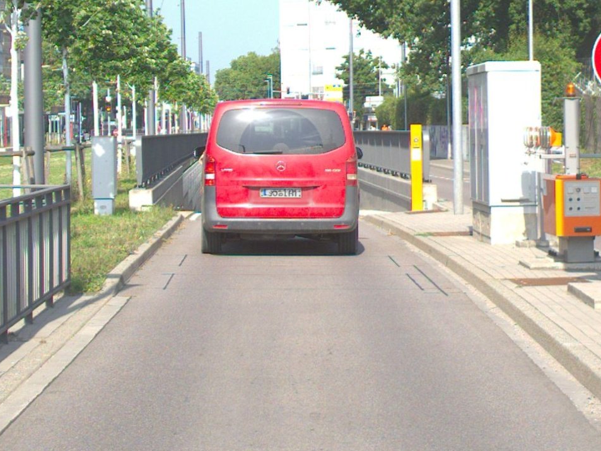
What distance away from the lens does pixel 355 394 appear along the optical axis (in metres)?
12.3

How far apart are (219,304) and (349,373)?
15.4ft

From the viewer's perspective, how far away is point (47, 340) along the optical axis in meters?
14.9

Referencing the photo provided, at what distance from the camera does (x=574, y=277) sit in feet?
64.5

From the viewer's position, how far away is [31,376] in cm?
1278

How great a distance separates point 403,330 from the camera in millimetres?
16123

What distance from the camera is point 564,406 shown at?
11.8m

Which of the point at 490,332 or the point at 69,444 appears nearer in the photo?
the point at 69,444

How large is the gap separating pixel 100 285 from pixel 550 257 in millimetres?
5820

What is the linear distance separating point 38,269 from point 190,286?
15.4 ft

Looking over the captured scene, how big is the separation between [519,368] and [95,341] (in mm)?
3132

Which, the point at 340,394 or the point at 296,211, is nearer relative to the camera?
the point at 340,394

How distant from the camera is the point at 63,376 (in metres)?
13.0

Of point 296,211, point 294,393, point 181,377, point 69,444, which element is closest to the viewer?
point 69,444

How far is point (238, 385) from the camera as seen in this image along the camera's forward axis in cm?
1268

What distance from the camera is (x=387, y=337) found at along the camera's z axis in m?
15.5

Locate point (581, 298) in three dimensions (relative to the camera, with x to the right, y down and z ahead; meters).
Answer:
(2.24, 0.58, 17.30)

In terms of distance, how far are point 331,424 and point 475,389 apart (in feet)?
5.72

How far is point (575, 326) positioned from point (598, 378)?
8.05 feet

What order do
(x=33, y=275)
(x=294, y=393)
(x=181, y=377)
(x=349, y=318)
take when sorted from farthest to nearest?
(x=349, y=318) → (x=33, y=275) → (x=181, y=377) → (x=294, y=393)

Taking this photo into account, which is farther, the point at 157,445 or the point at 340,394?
the point at 340,394

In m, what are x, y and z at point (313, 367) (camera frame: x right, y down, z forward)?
(0.08, 0.89, 13.64)

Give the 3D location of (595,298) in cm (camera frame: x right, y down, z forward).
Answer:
(232, 57, 1703)
